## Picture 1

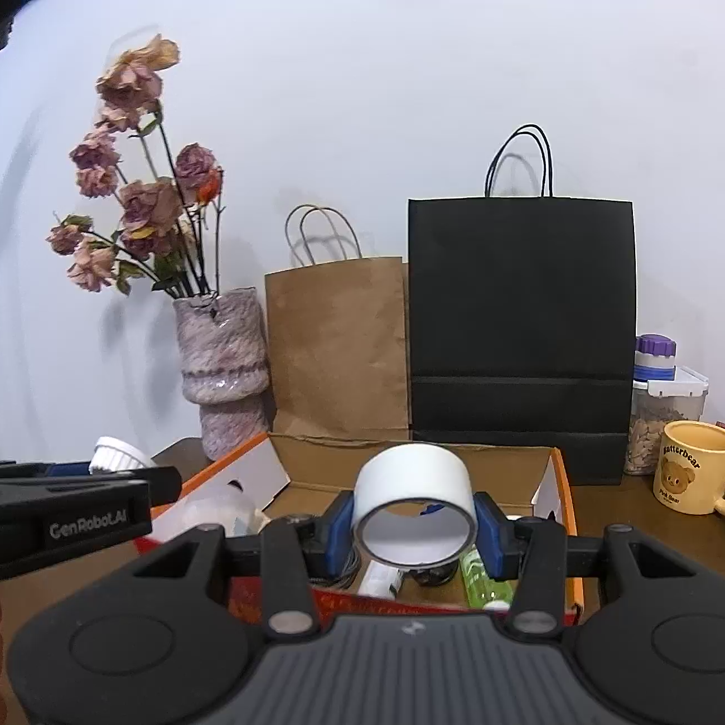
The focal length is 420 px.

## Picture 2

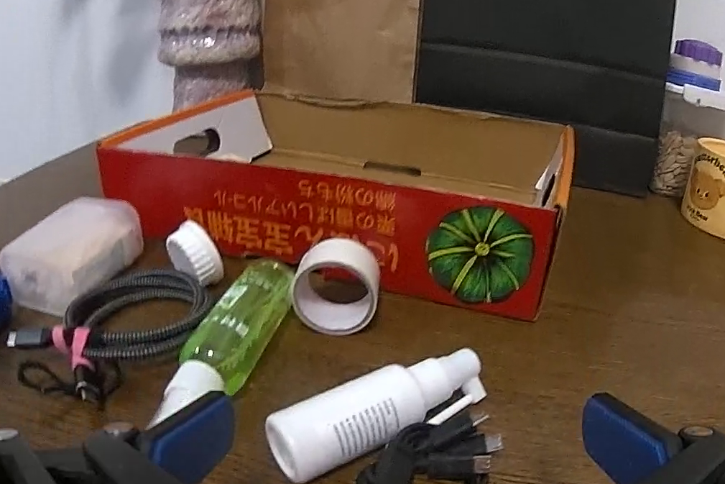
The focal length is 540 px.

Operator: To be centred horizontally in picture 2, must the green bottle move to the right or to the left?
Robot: right
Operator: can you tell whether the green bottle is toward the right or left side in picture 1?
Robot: right
